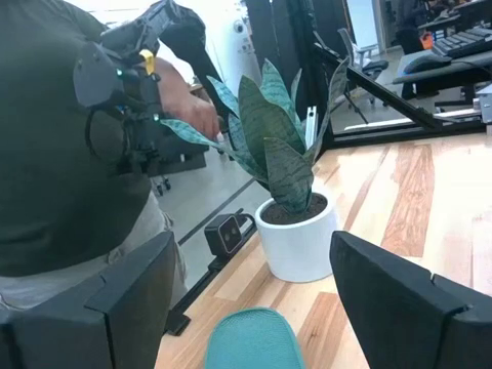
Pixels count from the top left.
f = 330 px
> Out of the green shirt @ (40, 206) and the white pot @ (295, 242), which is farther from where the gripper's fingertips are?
the green shirt
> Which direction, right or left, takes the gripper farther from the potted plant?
left
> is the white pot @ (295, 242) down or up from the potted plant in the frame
down
